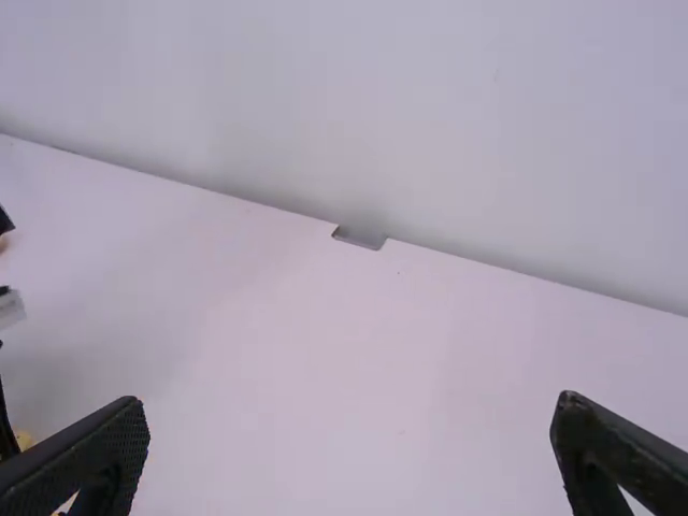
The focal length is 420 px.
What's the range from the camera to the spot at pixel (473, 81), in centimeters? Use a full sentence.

From the lens, the spot at pixel (473, 81) is about 40.6 centimeters away.

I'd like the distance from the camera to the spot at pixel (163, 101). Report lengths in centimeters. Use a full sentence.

The depth of the spot at pixel (163, 101) is 57.9 centimeters.

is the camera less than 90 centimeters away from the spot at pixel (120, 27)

Yes.

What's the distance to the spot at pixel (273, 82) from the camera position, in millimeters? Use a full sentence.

The spot at pixel (273, 82) lies at roughly 495 millimeters from the camera.

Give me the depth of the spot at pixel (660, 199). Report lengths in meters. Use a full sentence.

In camera coordinates, the spot at pixel (660, 199) has a depth of 0.397 meters.

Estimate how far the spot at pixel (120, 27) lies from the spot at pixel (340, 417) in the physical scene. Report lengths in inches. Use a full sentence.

The distance from the spot at pixel (340, 417) to the spot at pixel (120, 27) is 21.8 inches.

